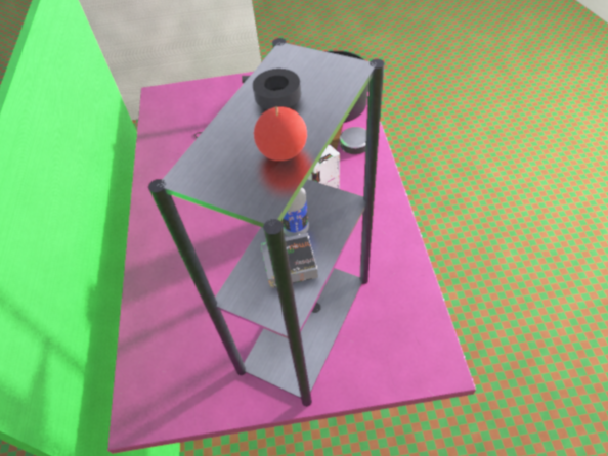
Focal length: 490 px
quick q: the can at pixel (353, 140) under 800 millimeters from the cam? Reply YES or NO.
NO.

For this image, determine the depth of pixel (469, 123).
Seen from the camera, pixel (469, 123) lies at a depth of 2569 millimeters.

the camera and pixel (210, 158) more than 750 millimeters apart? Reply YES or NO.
NO.

